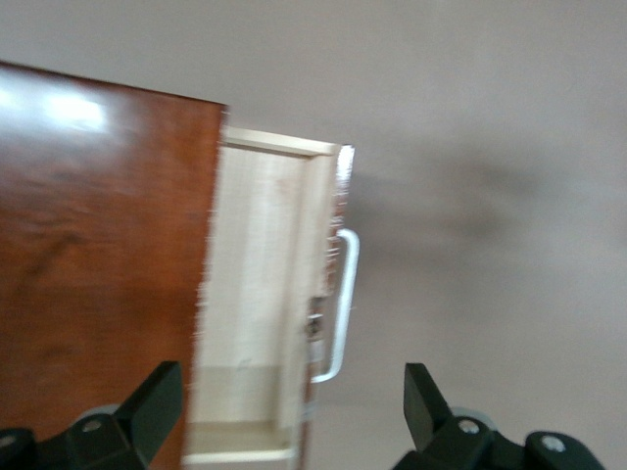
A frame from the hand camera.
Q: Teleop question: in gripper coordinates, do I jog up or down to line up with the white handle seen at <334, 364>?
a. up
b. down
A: b
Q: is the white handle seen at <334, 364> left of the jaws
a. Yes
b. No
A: b
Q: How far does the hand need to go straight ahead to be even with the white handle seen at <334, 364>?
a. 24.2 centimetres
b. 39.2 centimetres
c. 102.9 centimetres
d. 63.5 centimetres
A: a
